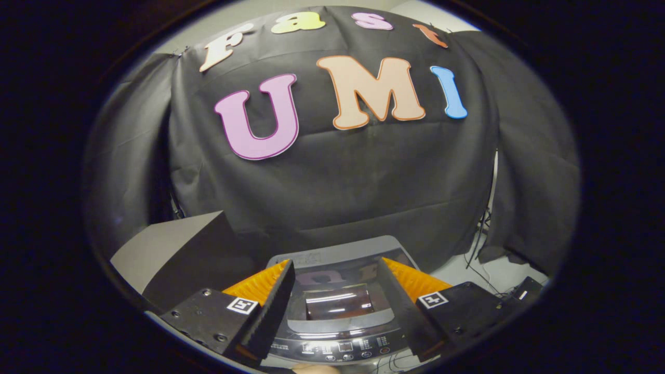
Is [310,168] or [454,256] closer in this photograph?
[310,168]

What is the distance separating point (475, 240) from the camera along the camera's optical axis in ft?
1.764

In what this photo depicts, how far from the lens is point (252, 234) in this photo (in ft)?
1.340

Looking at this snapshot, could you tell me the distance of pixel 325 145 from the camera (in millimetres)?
333

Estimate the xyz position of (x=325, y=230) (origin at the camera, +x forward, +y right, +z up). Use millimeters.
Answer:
(410, -30, -103)

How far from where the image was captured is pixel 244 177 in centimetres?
36.0

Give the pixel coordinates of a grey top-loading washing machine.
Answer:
(337, 255)

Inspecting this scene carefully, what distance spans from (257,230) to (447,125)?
579mm

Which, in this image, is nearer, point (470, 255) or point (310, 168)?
point (310, 168)

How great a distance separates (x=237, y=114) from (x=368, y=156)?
1.057 ft

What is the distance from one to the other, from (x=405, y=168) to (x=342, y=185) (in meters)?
0.150

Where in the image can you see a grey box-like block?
[171,249]

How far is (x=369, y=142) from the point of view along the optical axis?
334 millimetres

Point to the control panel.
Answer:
(337, 347)

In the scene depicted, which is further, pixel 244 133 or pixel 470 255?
pixel 470 255

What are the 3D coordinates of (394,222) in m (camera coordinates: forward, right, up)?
(0.412, 0.145, -0.084)

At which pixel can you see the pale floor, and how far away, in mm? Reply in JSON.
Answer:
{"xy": [462, 270], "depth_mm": 525}

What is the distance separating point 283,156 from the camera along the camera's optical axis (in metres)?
0.341

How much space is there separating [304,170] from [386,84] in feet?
0.895

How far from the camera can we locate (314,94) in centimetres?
28.5

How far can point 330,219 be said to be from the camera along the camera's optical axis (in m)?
0.400

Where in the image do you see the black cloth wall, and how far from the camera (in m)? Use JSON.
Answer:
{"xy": [337, 182], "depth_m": 0.366}
